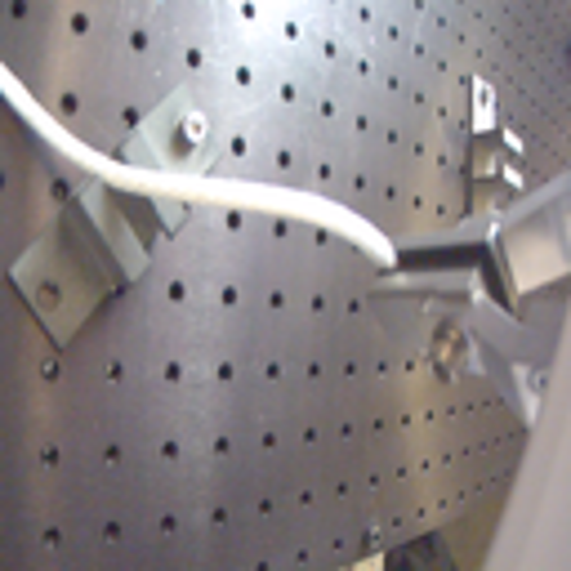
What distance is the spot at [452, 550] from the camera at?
about 1232 millimetres
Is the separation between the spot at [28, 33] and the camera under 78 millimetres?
no
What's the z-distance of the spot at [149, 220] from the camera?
about 175 millimetres
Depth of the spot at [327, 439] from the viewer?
about 239 millimetres
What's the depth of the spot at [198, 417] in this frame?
about 195 millimetres
